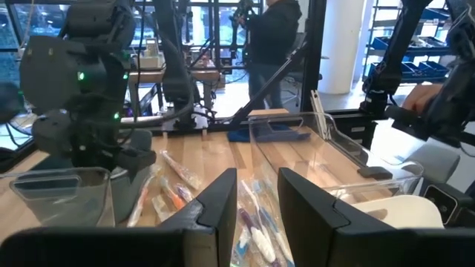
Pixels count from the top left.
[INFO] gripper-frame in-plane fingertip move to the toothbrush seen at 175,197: 11.7cm left; 17.8cm down
